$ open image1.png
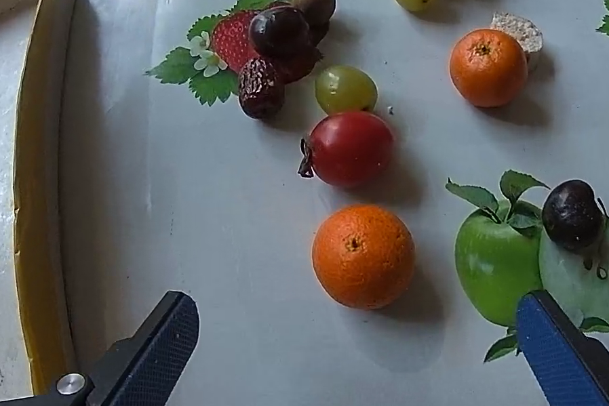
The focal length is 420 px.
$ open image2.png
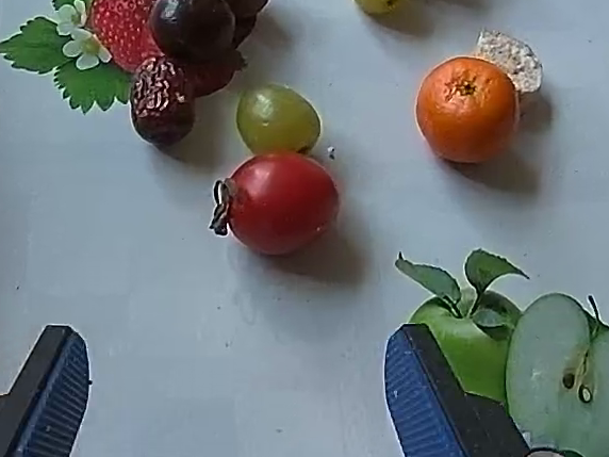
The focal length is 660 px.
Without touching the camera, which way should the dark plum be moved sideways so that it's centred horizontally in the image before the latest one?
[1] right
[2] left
2
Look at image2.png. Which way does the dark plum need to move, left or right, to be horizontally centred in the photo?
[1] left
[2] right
2
